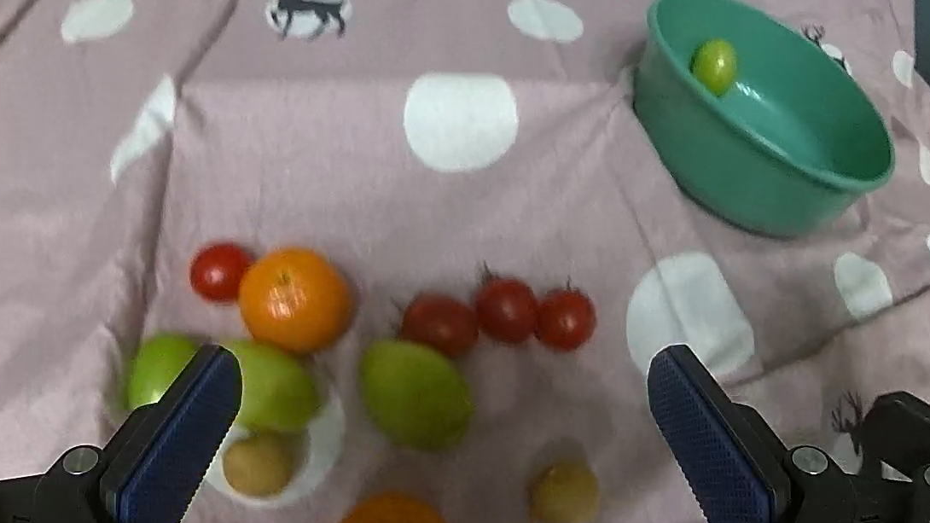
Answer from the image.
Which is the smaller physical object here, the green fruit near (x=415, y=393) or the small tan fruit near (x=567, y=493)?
The small tan fruit
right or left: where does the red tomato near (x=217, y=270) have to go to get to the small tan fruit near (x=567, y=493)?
Right
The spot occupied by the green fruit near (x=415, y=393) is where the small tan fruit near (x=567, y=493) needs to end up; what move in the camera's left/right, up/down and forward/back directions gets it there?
5.6 centimetres to the left, 3.8 centimetres up, 1.2 centimetres forward
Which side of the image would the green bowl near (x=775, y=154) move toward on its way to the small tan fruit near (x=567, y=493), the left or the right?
Left
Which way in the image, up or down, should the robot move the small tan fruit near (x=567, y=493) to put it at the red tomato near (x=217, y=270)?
Up
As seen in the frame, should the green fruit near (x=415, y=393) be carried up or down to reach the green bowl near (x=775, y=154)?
Up
